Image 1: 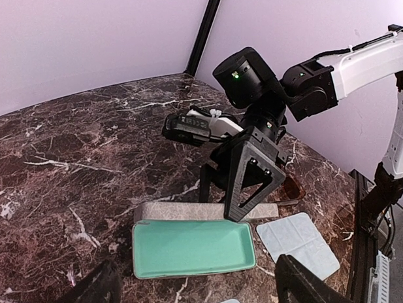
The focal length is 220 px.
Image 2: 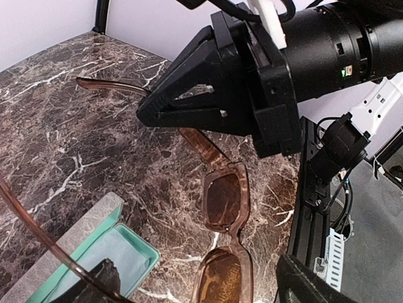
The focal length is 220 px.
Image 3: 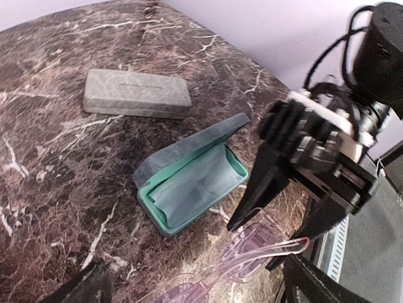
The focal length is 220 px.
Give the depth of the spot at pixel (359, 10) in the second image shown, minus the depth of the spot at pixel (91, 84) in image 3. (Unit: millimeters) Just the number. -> -188
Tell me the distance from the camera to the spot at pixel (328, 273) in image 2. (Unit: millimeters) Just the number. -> 292
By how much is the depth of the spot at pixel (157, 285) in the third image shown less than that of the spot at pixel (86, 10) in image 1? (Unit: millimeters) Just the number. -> 181
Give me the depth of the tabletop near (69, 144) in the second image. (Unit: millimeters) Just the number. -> 311
